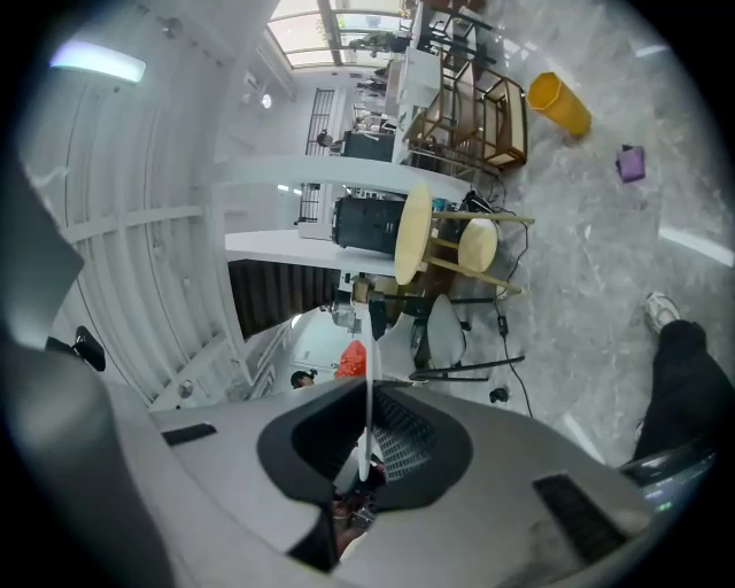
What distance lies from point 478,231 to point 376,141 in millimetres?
1194

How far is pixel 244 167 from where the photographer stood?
1.15 metres

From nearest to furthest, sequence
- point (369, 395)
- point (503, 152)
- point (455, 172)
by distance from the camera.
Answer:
1. point (369, 395)
2. point (503, 152)
3. point (455, 172)

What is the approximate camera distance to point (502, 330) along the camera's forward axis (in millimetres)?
872

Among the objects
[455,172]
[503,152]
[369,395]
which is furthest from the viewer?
[455,172]

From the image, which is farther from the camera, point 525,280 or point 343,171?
point 343,171

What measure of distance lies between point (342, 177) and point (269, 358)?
10.290ft

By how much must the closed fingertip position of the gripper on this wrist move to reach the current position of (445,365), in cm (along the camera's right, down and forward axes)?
(38.9, 32.2, 68.8)

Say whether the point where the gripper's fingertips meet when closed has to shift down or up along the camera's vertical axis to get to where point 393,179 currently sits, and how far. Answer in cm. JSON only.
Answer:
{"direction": "up", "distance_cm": 91.9}

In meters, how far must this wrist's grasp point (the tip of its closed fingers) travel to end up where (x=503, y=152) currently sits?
1.36

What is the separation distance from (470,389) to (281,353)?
3083 millimetres

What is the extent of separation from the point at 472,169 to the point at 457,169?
19.1 cm

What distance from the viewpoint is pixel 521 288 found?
78.6 cm

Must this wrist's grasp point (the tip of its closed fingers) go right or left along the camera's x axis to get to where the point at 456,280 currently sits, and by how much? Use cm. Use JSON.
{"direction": "right", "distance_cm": 79.9}

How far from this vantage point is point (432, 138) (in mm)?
823

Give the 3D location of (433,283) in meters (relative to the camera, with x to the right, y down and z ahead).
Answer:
(0.616, -0.078, 1.599)

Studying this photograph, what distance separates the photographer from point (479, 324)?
111.6cm

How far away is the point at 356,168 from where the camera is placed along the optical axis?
3.868ft

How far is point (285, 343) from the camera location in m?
3.14

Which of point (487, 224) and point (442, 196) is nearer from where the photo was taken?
point (487, 224)

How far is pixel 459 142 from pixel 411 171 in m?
0.43

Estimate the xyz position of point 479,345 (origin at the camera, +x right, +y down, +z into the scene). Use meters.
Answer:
(0.787, 0.384, 1.088)

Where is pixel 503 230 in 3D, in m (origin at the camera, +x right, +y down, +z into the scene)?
(0.885, -0.402, 0.941)

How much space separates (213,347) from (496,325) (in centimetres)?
288.8

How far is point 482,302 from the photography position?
1032 millimetres

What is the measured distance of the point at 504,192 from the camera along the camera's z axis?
90.0 cm

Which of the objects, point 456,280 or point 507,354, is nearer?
point 507,354
